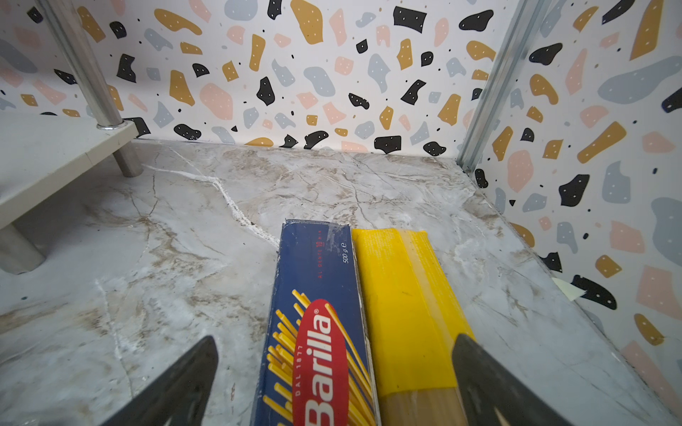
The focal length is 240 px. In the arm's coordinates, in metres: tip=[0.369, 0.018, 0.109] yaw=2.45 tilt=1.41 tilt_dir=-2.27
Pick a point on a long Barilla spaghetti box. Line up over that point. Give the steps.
Long Barilla spaghetti box: at (316, 388)
Where the gripper would land: (325, 404)
Offset right in the picture ≈ -0.006 m
Offset up in the picture ≈ 0.007 m
Picture right, in the arm's axes = (cos(yaw), sin(yaw)) = (cos(2.45), sin(2.45)) = (-0.770, 0.638)
Picture up, in the arm's axes = (-sin(yaw), cos(yaw)) = (-0.638, -0.770)
Move = offset right · picture right + offset up · picture up = -0.006 · (-0.770, 0.638) + 0.007 · (-0.638, -0.770) = (0.000, -0.009) m
New position = tip + move = (0.369, 0.018) + (0.000, -0.009) = (0.369, 0.009) m
Length of the move = √(0.000² + (-0.009)²) = 0.009 m
Lined up already (within 0.02 m)? 0.009 < 0.02, so yes
